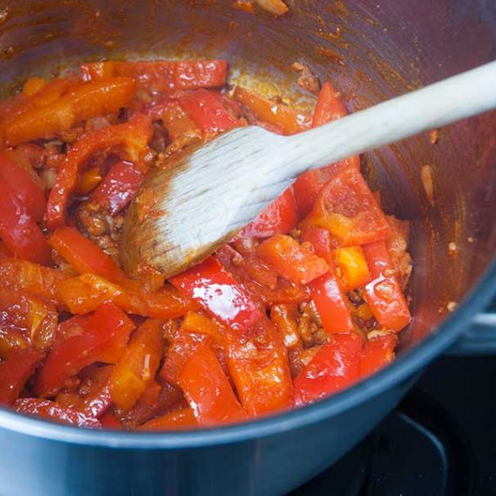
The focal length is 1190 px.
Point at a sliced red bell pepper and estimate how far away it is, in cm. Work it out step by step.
Location: (162, 73)
Endpoints: (80, 71), (226, 74)
Size in pixels = √((226 - 80)² + (74 - 71)²) = 146 px
Physical size ≈ 6.3 cm
Depth = focal length × physical size / size in pixels = 1190 × 6.3 / 146 = 51.3 cm
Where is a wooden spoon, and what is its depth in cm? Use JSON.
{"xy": [277, 162], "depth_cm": 39.4}
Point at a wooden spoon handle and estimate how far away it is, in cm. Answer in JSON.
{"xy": [443, 103], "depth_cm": 35.1}
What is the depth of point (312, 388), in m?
0.413
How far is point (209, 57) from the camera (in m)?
0.517
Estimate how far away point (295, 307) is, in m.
0.449
